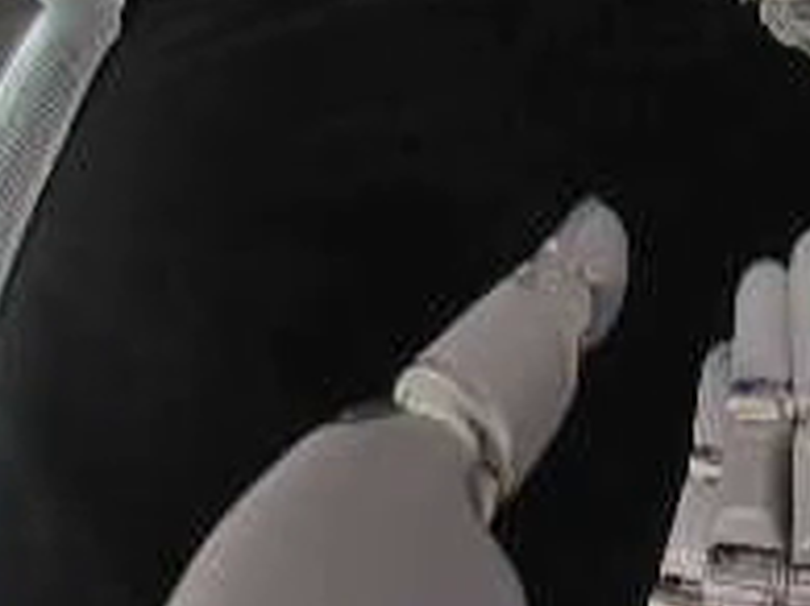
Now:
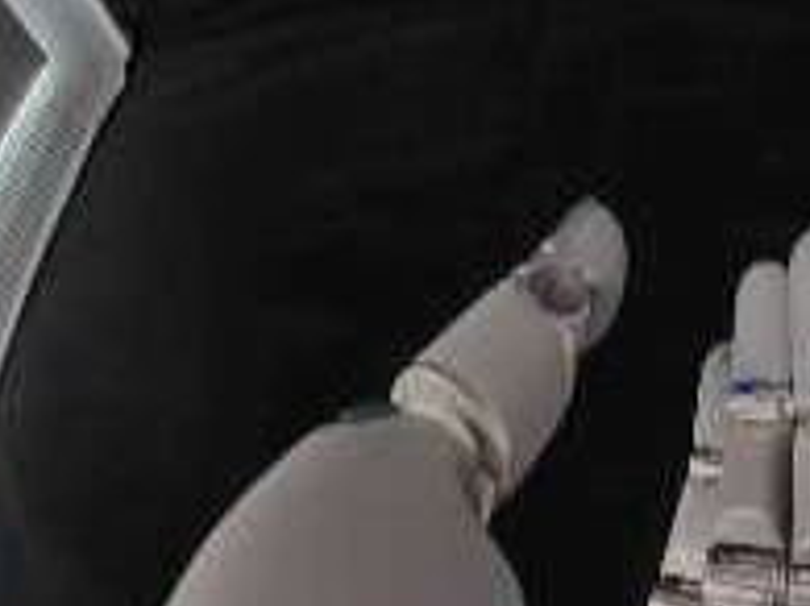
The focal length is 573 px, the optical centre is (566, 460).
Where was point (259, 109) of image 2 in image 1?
[258, 60]
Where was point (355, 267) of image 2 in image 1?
[353, 216]
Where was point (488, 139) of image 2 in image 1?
[487, 93]
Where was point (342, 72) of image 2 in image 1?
[342, 24]
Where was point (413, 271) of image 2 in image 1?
[411, 221]
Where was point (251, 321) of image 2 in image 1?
[249, 268]
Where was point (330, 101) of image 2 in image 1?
[329, 53]
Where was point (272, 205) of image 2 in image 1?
[270, 154]
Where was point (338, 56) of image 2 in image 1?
[338, 8]
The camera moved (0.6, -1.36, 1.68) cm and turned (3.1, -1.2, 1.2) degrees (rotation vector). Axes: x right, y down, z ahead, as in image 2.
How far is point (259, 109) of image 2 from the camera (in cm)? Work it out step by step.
Match in image 1: (258, 60)
Lens distortion: too large to triangulate
Depth ≈ 97.6 cm
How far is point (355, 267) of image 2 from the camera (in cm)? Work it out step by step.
Match in image 1: (353, 216)
Lens distortion: too large to triangulate
Depth ≈ 80.7 cm
